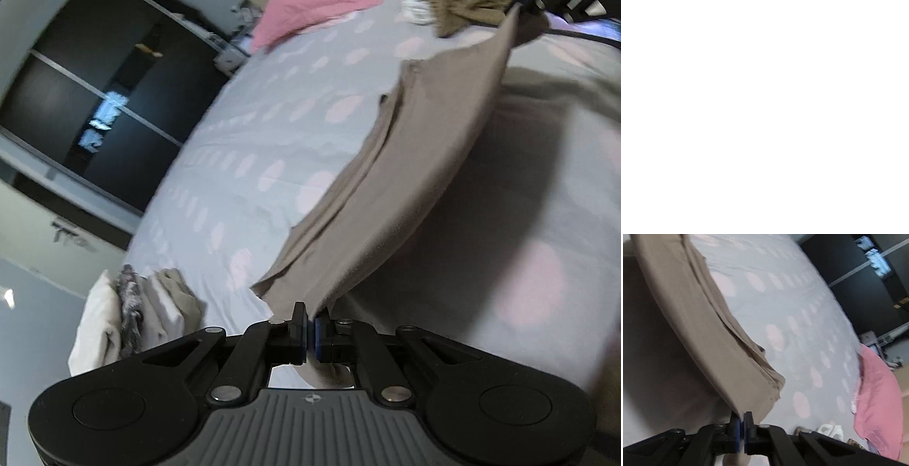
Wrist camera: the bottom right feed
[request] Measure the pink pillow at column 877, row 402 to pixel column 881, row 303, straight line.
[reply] 1818 millimeters
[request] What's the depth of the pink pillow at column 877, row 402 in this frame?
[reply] 816 millimeters
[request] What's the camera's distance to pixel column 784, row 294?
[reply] 677 millimeters
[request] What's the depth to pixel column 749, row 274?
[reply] 544 millimeters
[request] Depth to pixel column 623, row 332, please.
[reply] 210 millimeters
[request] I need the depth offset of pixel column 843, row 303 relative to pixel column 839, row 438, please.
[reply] 1888 millimeters
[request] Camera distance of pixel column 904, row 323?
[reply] 2086 millimeters
